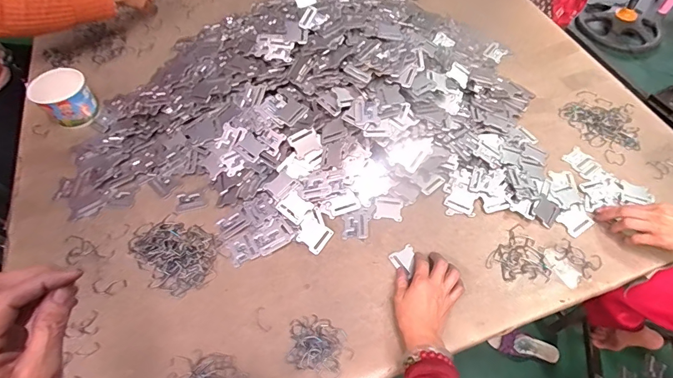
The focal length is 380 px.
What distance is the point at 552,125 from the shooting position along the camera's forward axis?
761 mm

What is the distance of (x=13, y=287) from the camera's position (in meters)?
0.261

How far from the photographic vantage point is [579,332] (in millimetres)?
1203

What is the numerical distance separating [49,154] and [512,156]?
845mm

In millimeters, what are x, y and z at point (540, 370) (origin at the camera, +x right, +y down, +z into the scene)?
(655, 582, 1176)

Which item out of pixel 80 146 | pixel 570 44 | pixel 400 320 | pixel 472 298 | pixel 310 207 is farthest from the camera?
pixel 570 44

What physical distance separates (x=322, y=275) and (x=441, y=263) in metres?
0.180

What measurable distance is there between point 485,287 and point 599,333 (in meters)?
0.817

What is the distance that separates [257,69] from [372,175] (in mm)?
291

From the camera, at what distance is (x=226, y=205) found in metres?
0.656

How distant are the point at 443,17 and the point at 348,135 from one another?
0.517m

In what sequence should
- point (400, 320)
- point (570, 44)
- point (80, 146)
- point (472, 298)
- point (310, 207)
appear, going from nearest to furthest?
point (400, 320) < point (472, 298) < point (310, 207) < point (80, 146) < point (570, 44)

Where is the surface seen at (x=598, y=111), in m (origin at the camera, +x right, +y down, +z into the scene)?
(0.541, -0.159, 0.771)

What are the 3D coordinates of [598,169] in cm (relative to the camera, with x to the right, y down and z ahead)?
(48.7, -3.6, 68.8)

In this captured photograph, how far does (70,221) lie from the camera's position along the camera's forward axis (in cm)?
64.2

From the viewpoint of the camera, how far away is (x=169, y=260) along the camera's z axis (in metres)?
0.592

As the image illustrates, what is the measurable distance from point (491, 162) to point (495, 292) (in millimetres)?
241

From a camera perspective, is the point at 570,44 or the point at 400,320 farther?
the point at 570,44

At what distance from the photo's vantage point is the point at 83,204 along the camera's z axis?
2.160ft

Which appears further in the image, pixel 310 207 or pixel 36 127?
pixel 36 127

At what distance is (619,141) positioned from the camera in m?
0.726

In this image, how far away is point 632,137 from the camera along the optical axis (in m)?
0.730

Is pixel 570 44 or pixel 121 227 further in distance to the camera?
pixel 570 44
